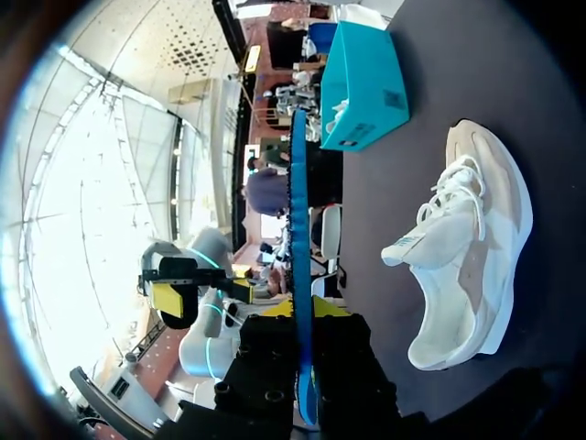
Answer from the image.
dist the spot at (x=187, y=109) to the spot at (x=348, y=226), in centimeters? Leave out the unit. 691.5
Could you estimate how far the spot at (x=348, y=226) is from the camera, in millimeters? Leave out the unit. 821
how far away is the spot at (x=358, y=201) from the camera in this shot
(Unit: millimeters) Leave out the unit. 694
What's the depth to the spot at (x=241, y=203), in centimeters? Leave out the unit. 708.1
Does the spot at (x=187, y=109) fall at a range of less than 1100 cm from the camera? yes
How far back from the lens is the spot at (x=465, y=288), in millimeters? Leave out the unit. 106
